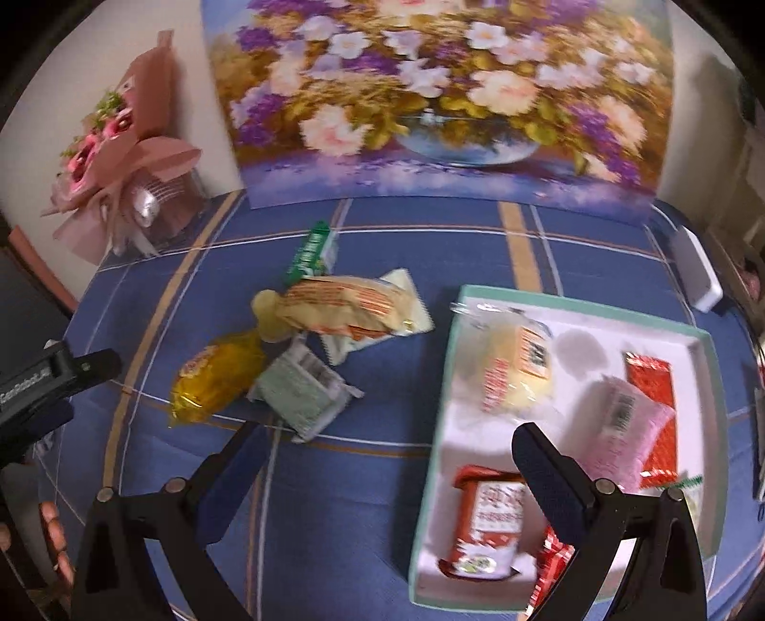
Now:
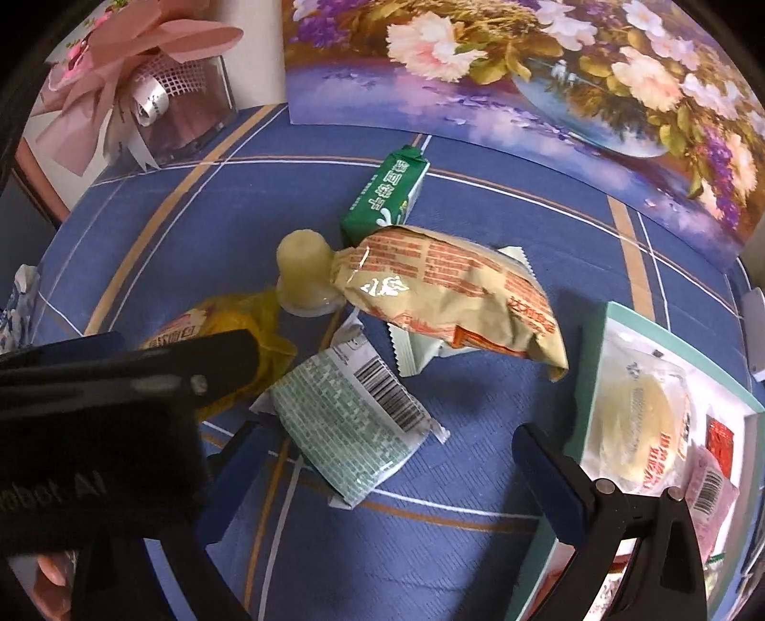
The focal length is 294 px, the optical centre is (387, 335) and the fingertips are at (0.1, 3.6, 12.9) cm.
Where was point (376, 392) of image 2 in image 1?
[310, 370]
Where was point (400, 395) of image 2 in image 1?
[323, 369]
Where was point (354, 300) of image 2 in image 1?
[292, 323]
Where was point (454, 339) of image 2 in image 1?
[352, 334]
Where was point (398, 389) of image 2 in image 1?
[321, 366]
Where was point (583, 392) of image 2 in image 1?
[448, 350]
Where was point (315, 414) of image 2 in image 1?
[279, 387]
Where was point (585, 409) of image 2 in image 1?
[448, 360]
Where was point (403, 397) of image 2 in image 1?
[325, 370]
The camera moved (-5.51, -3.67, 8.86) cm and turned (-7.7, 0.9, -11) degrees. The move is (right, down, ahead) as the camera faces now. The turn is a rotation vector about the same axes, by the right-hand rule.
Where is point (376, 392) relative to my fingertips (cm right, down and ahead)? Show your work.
Match in image 1: (310, 370)
Lens distortion: small
Corrected for the turn = (310, 370) rotated by (7.7, -0.9, 11) degrees = (304, 315)
Parallax in y = 315 - 392 = -77 px
Pixels from centre = 315 - 335 = -20 px
Depth = (focal length * move down - pixels from centre * move ahead) / parallax = (294 * (-3.67) - (-20) * 8.86) / (-77) = (-1078.98 - (-177.2)) / (-77) = -901.78 / (-77) = 11.7 cm
Right of the camera = (x - centre x) * depth / focal length = (376 - 387) * 11.7 / 294 = -0.4 cm
Down from the camera = (y - centre y) * depth / focal length = (392 - 335) * 11.7 / 294 = 2.3 cm
Offset = (right, down, depth) - fingertips = (-0.4, 2.3, 11.7) - (0.1, 3.6, 12.9) = (-0.5, -1.3, -1.2) cm
Is that point where the fingertips would close? maybe
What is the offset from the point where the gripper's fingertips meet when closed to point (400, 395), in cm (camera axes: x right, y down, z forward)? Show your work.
Match in image 1: (323, 369)
Lens distortion: small
Corrected for the turn = (323, 369) rotated by (7.7, -0.9, 11) degrees = (317, 316)
Parallax in x = 317 - 400 = -83 px
Pixels from centre = 317 - 387 = -70 px
Depth = (focal length * move right - pixels from centre * move ahead) / parallax = (294 * (-5.51) - (-70) * 8.86) / (-83) = (-1619.94 - (-620.2)) / (-83) = -999.74 / (-83) = 12.0 cm
Right of the camera = (x - centre x) * depth / focal length = (400 - 387) * 12.0 / 294 = 0.5 cm
Down from the camera = (y - centre y) * depth / focal length = (395 - 335) * 12.0 / 294 = 2.4 cm
Offset = (right, down, depth) - fingertips = (0.5, 2.4, 12.0) - (0.1, 3.6, 12.9) = (0.4, -1.2, -0.9) cm
Is that point where the fingertips would close? maybe
